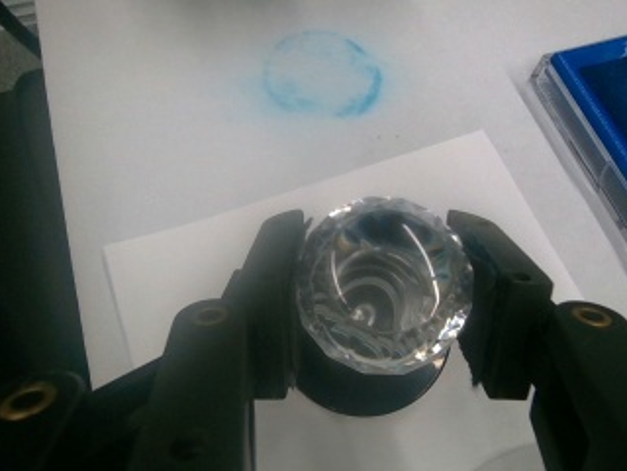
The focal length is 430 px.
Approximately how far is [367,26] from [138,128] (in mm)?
106

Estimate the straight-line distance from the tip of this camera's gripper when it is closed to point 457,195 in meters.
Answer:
0.062

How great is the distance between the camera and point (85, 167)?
0.160 meters

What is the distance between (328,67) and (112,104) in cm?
8.7

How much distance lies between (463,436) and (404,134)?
109 mm

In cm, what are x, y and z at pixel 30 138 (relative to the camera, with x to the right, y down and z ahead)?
(-14.5, -5.0, 22.7)

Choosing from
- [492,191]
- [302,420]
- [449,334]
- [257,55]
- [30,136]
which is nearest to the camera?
[449,334]

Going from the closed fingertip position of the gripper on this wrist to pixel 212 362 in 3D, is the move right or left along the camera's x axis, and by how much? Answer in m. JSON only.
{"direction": "left", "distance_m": 0.031}

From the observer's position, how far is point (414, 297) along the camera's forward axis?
86 millimetres

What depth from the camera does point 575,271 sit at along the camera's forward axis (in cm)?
14.5

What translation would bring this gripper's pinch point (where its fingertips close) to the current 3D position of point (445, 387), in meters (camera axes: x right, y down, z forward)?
(0.026, 0.041, 0.020)

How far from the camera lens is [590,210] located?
6.05 inches

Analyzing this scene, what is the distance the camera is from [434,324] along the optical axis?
0.082 metres

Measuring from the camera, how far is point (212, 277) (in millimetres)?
145

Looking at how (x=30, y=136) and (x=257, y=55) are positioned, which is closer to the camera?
(x=257, y=55)

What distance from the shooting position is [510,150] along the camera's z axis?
0.163 metres

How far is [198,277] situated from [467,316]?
92mm

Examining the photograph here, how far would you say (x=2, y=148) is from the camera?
0.734 feet

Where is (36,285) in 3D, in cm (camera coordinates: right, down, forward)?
(-11.2, 2.0, 17.8)

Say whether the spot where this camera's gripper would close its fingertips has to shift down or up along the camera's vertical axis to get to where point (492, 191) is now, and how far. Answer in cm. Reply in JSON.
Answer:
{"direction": "up", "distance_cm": 2.3}

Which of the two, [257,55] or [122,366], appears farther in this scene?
[257,55]

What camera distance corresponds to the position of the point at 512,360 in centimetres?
7.7

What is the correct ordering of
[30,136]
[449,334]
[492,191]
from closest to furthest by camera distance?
[449,334], [492,191], [30,136]

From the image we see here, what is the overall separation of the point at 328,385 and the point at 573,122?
0.459ft

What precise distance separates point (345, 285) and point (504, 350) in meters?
0.033

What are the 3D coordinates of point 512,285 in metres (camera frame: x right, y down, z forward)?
(0.035, 0.009, 0.073)

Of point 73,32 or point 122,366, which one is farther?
point 73,32
